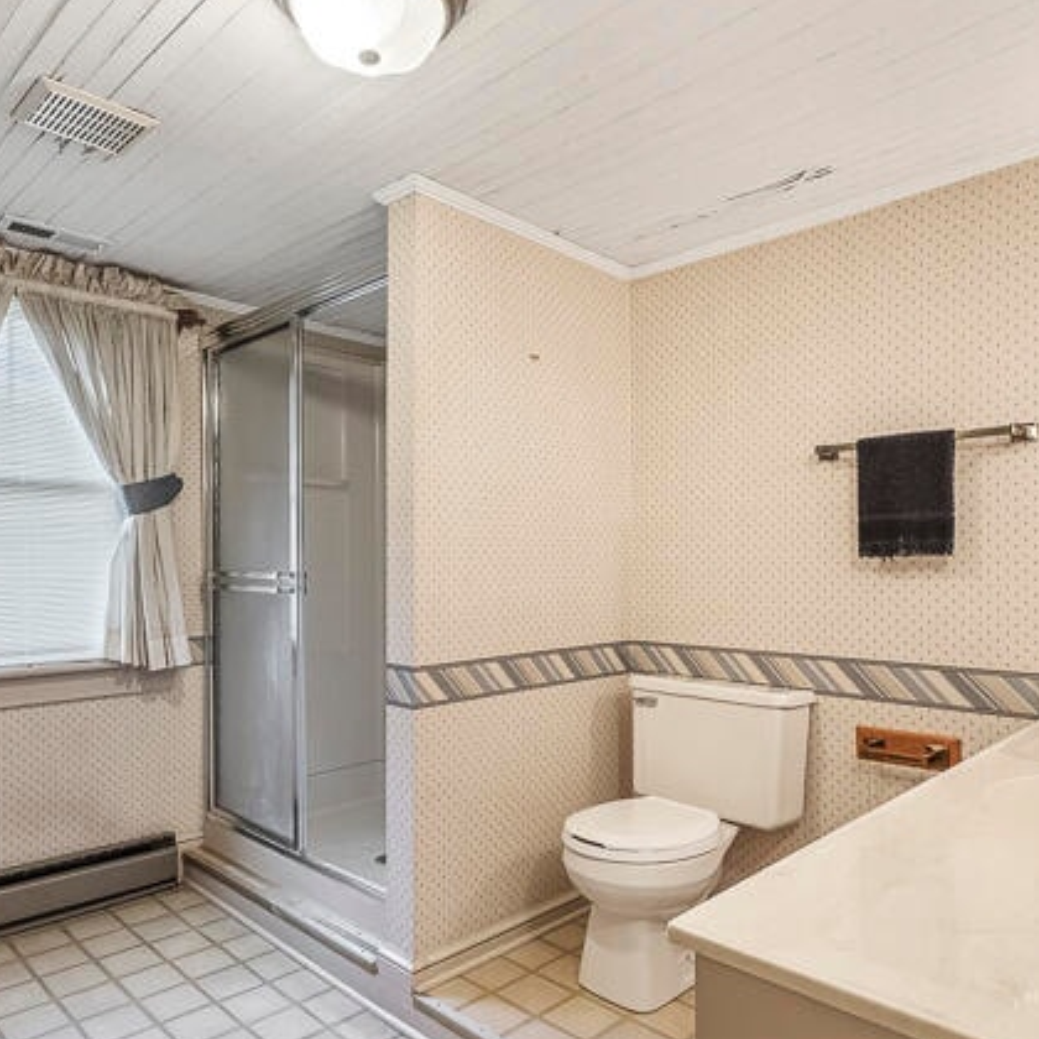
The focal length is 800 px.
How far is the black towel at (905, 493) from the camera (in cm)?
214.1
